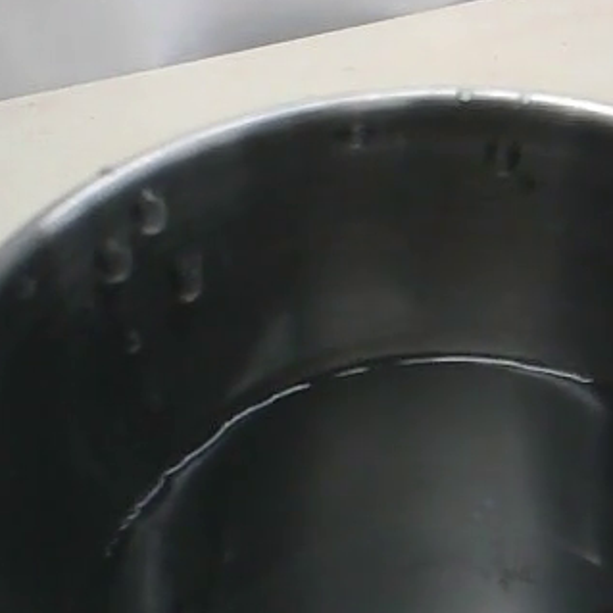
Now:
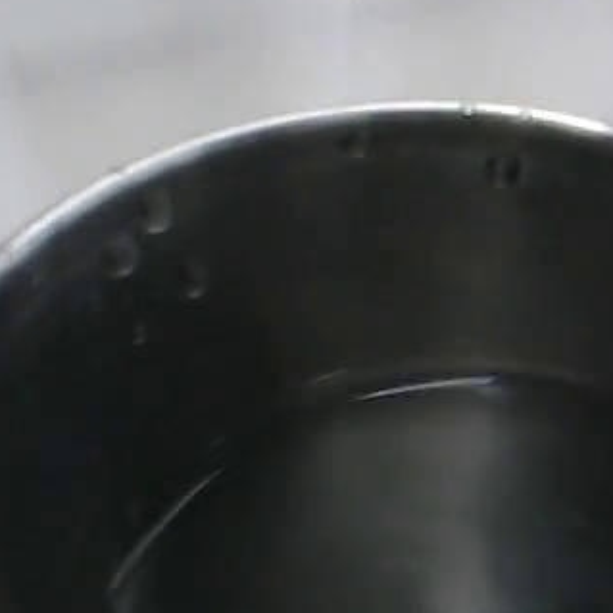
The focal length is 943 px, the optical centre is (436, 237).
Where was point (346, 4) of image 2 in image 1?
out of view
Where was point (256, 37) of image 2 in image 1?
out of view
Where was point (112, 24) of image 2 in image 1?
out of view
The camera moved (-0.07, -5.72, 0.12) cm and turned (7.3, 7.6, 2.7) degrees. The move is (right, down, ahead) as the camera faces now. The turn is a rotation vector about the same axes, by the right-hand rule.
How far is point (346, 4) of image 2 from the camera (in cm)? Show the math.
In image 1: out of view, so can't triangulate
Depth: about 47.9 cm
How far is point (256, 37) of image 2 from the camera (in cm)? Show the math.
In image 1: out of view, so can't triangulate
Depth: about 45.5 cm
